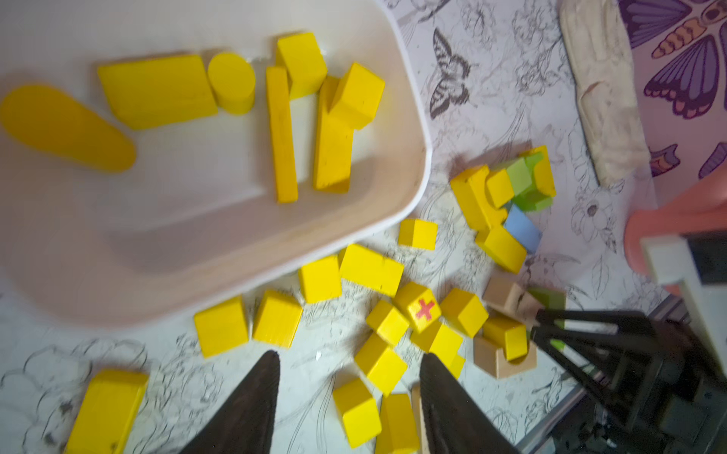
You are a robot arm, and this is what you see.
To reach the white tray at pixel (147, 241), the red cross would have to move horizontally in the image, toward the left.
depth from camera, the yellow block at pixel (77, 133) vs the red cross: closer
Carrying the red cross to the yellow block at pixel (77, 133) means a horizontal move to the left in the frame.
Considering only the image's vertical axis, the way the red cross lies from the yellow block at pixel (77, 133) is down.
